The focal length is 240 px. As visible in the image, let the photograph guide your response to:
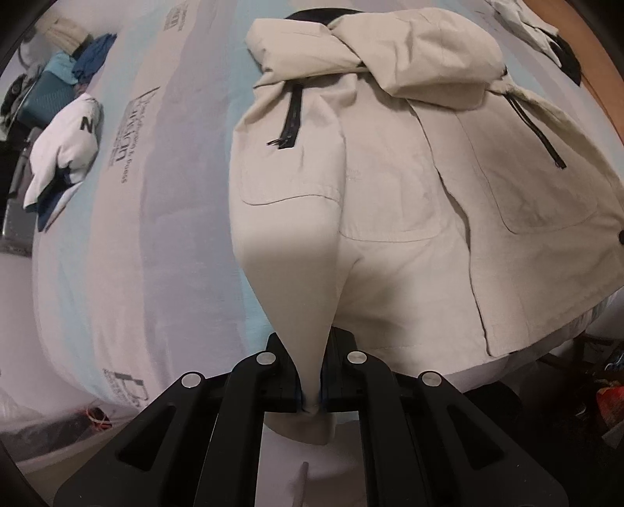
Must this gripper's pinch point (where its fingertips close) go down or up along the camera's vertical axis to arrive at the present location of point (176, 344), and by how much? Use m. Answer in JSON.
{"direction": "down", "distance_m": 0.070}

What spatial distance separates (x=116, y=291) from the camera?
10.22 inches

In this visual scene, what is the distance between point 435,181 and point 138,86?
0.688 m

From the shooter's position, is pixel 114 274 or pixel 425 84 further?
pixel 114 274

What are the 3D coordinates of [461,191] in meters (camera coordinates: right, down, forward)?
(0.168, -0.073, 0.221)

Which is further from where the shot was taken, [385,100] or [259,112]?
[385,100]

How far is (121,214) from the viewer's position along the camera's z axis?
291mm

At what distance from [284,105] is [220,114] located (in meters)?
0.147

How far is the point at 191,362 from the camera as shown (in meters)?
0.239

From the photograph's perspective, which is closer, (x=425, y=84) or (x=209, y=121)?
(x=425, y=84)

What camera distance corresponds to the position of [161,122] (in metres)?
0.313

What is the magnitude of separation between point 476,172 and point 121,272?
496 millimetres

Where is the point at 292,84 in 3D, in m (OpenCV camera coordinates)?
(-0.020, -0.203, 0.229)

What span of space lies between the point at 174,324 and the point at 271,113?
10.47 inches

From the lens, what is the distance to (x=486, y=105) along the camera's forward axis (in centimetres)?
23.8

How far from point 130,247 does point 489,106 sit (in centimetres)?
58.9

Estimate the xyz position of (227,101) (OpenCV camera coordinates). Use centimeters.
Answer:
(-12.6, -23.8, 29.6)

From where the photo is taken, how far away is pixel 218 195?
0.923ft

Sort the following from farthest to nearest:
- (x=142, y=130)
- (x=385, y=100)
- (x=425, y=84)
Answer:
(x=142, y=130), (x=385, y=100), (x=425, y=84)

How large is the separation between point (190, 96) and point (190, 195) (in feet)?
0.666

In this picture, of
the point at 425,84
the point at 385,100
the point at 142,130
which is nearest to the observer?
the point at 425,84

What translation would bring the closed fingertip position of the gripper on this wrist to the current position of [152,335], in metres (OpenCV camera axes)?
(-0.201, 0.064, 0.119)

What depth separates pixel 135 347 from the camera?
24.0 centimetres

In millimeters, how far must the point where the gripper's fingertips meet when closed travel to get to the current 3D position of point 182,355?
206

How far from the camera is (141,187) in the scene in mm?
298

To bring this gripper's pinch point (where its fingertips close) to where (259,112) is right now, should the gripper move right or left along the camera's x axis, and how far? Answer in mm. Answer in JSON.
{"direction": "left", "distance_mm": 50}

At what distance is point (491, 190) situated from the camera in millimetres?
223
